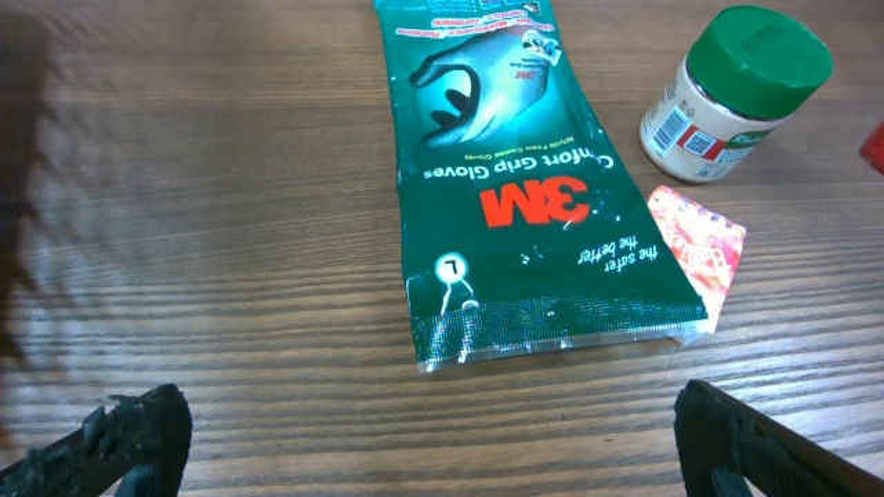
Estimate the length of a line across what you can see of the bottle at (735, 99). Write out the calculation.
True span ~ 6.5 cm
Endpoints: (688, 52), (769, 133)
Apparent span = sqrt((769 - 688)**2 + (133 - 52)**2) = 115 px
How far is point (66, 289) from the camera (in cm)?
21.9
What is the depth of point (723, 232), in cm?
24.4
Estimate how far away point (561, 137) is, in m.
0.27
